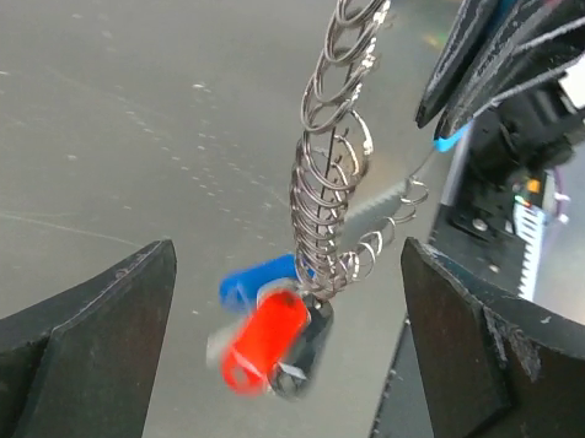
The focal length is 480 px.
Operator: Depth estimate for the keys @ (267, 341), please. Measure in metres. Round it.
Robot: The depth is 0.21 metres.
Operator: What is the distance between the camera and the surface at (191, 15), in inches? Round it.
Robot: It's roughly 23 inches from the lens.
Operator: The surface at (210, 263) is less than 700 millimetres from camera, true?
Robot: yes
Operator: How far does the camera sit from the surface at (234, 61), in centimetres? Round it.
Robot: The depth is 57 centimetres.
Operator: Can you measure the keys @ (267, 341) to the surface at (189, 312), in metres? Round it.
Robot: About 0.25 metres apart.
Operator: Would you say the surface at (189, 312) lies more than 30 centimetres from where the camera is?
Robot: yes
